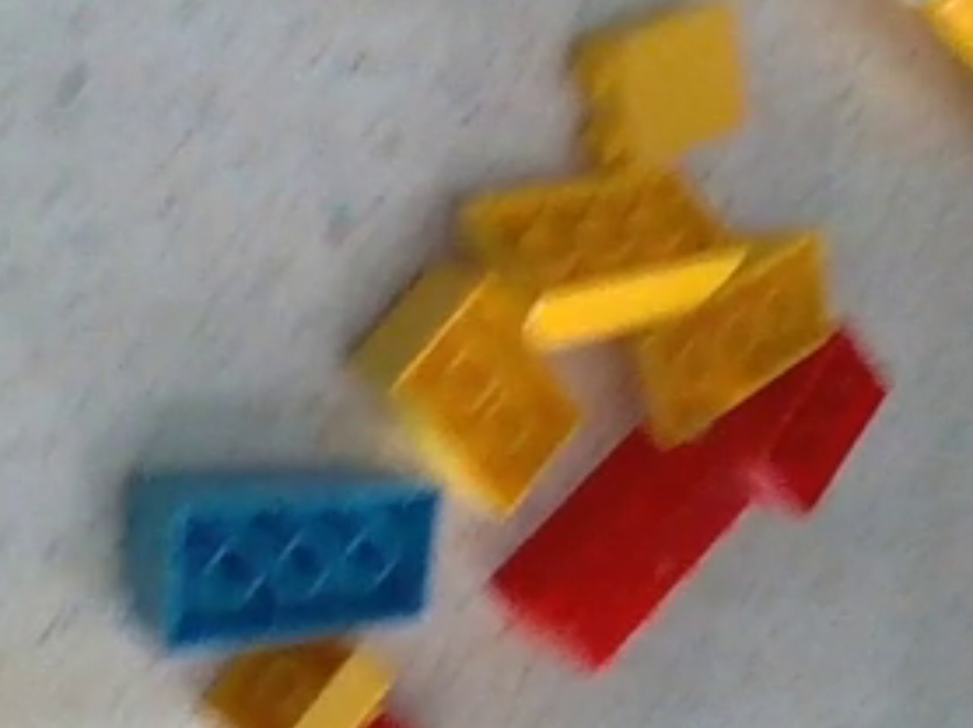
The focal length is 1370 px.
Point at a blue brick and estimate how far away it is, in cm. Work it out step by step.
Position in the image: (232, 554)
Endpoints: (124, 560), (428, 560)
Apparent size = 428 − 124 = 304 px
True size ≈ 6.6 cm
Depth = focal length × true size ÷ apparent size = 1370 × 6.6 ÷ 304 = 29.7 cm
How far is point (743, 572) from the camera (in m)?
0.409
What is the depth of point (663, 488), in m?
0.343
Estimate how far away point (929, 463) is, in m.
0.454
